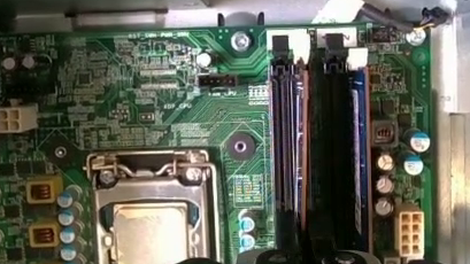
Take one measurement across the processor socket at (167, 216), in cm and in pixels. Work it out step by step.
Actual size ≈ 4.9 cm
Opposite edges: (97, 224), (217, 211)
Size in pixels = √((217 - 97)² + (224 - 211)²) = 121 px
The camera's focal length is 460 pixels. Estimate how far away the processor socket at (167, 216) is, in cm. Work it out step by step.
Distance = focal length · actual size / size in pixels = 460 · 4.9 / 121 = 18.6 cm
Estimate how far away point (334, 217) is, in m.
0.169
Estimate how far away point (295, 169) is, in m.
0.161
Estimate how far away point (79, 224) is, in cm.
18.7
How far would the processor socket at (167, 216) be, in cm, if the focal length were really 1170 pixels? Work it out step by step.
Distance = focal length · actual size / size in pixels = 1170 · 4.9 / 121 = 47.4 cm
